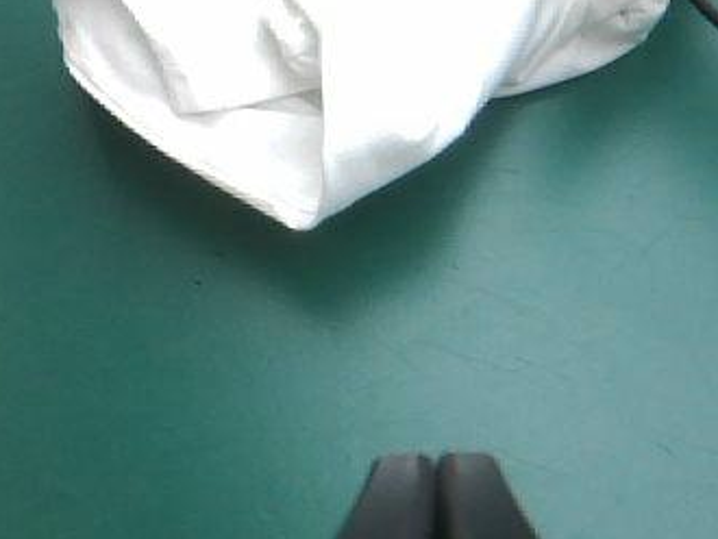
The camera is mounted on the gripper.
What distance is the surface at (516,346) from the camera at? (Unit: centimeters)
The depth is 39.1 centimeters.
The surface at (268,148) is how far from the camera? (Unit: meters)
Maybe 0.375 meters.
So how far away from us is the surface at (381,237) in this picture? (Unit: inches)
Estimated at 16.0 inches.
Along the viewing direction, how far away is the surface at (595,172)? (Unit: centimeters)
The depth is 41.1 centimeters.
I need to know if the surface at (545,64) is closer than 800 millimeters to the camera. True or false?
true
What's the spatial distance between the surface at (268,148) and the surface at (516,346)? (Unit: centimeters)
It comes to 11.5 centimeters.
